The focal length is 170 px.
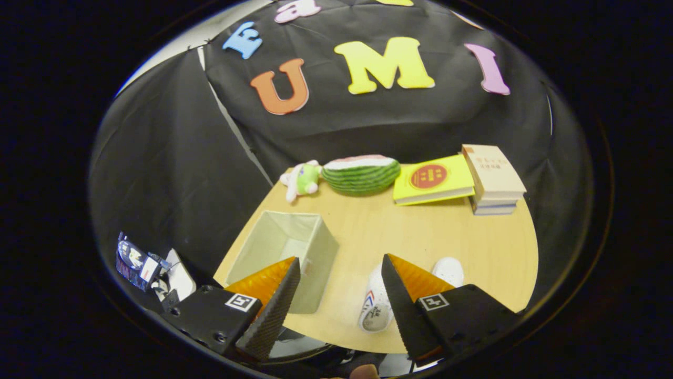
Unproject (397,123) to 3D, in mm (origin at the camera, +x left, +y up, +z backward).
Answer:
(-246, 337, -654)

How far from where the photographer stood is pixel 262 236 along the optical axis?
17.66 inches

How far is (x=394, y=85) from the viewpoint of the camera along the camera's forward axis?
531 millimetres

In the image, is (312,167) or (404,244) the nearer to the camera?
(404,244)

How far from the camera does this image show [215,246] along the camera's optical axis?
876 mm

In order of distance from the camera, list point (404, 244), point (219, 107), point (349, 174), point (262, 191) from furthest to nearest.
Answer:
point (262, 191) > point (219, 107) > point (349, 174) > point (404, 244)

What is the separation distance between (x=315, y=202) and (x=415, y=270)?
1.989 feet

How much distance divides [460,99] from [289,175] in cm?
87.3

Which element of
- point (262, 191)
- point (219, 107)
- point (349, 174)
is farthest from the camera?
point (262, 191)

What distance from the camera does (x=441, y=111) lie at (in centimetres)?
54.7

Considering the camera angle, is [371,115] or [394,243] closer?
[394,243]

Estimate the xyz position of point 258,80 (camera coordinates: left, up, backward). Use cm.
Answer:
(42.3, 65.1, -60.1)

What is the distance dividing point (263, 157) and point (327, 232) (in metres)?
0.824

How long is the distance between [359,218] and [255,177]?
85.6cm

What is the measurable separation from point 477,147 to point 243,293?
0.777m

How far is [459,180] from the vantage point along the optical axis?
42.9 cm

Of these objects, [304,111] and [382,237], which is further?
[304,111]

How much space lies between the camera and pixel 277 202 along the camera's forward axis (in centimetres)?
75.3

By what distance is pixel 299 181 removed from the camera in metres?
0.683

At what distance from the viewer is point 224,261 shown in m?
0.520

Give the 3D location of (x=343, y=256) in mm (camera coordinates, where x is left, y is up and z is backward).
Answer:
(-7, -214, -457)

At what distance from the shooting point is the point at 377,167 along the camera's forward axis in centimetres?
55.4

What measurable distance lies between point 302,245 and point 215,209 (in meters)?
0.774
